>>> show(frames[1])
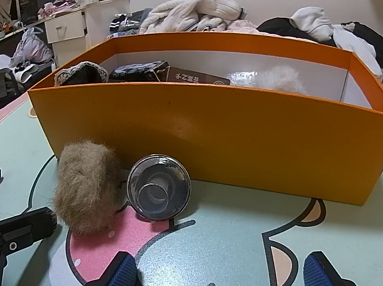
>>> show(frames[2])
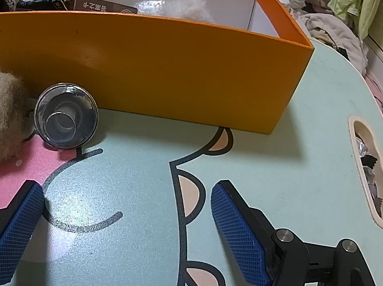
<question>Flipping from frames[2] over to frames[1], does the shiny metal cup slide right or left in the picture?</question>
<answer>Right.</answer>
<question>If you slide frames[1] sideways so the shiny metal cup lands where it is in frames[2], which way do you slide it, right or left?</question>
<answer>Left.</answer>
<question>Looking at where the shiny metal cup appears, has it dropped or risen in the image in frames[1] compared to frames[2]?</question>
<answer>Dropped.</answer>
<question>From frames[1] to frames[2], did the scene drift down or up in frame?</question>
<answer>Up.</answer>
